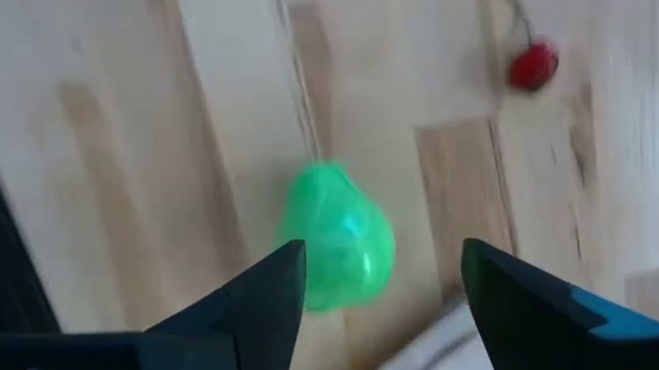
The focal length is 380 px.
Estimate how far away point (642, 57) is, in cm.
17.6
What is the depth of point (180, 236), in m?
0.18
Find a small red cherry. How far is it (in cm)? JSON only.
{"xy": [534, 64], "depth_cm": 16.8}
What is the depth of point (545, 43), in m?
0.17
